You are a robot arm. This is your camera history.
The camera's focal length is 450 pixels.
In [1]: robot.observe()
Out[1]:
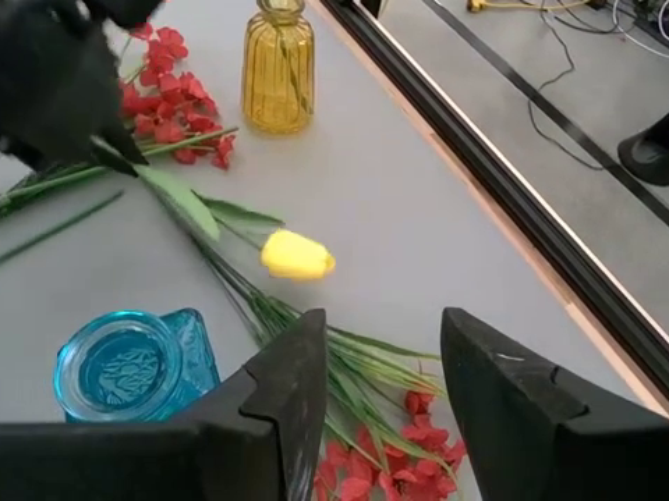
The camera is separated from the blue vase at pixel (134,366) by 0.179 metres.
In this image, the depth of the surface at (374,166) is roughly 0.418 metres.
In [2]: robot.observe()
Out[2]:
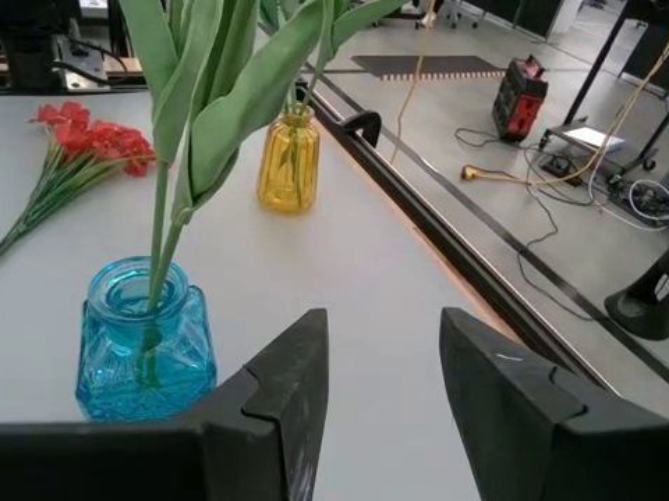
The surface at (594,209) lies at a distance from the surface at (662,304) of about 1.076 metres.
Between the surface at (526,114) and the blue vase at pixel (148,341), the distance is 3.604 metres.
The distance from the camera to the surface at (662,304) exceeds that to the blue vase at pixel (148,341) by 1.637 metres.
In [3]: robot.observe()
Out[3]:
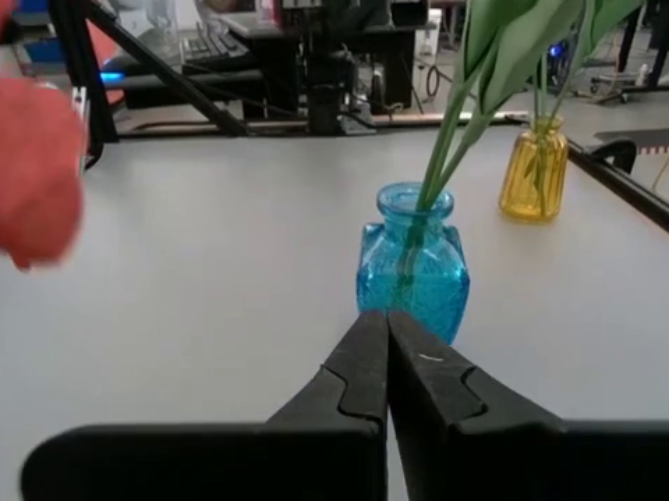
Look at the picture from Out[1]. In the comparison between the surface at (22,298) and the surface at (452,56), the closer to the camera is the surface at (22,298).
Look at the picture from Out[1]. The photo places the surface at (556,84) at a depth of 2.167 metres.
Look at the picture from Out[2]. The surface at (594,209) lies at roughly 2.795 metres from the camera.
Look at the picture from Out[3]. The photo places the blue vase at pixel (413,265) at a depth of 0.268 metres.
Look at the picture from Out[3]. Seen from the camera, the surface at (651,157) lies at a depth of 3.451 metres.
